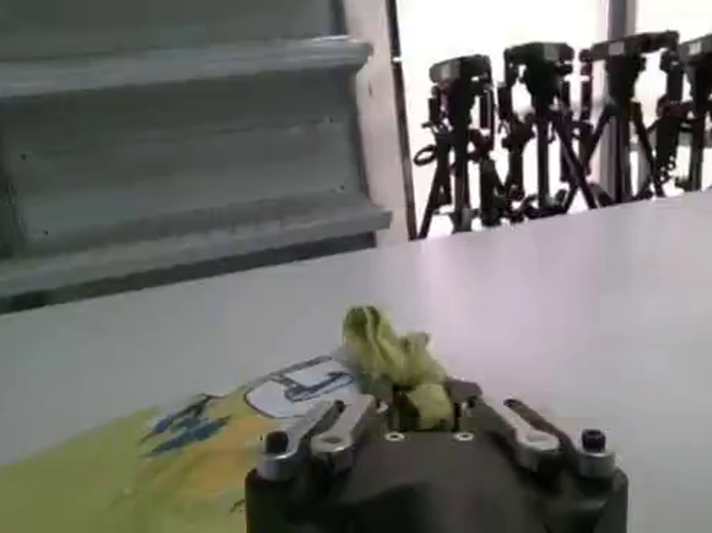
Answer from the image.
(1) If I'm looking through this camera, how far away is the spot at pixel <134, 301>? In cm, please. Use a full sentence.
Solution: Relative to the camera, the spot at pixel <134, 301> sits at a depth of 54.0 cm.
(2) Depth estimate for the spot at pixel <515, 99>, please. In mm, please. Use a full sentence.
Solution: From the lens, the spot at pixel <515, 99> is about 1346 mm away.
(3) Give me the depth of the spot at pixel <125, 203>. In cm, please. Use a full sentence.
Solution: The spot at pixel <125, 203> is at a depth of 132.3 cm.
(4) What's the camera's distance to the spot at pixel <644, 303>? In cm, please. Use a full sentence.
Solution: The distance from the camera to the spot at pixel <644, 303> is 36.9 cm.
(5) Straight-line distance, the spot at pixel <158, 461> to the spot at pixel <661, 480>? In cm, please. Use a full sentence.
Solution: The Euclidean distance from the spot at pixel <158, 461> to the spot at pixel <661, 480> measures 24.9 cm.
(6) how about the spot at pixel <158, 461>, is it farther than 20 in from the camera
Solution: nope
